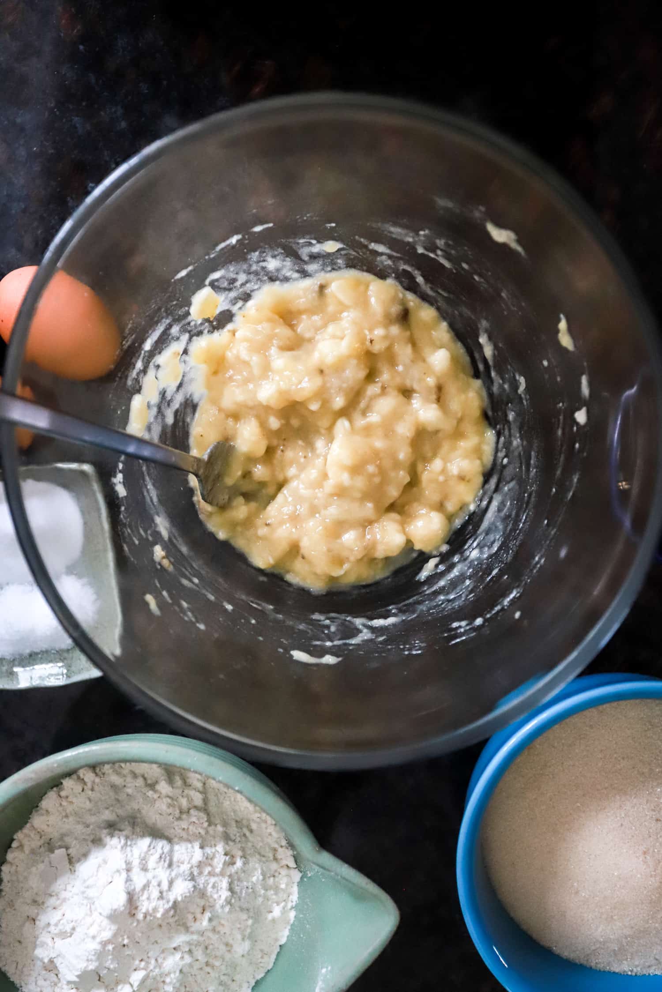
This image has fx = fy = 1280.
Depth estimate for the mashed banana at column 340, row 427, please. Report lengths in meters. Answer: 0.489 meters.
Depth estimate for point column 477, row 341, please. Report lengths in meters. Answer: 0.516 meters.
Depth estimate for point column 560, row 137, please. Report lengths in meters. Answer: 0.536 meters.
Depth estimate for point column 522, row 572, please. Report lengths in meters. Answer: 0.488 meters.
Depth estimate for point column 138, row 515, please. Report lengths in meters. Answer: 0.486 meters.
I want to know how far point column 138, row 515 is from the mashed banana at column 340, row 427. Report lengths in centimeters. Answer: 8.4 centimeters.
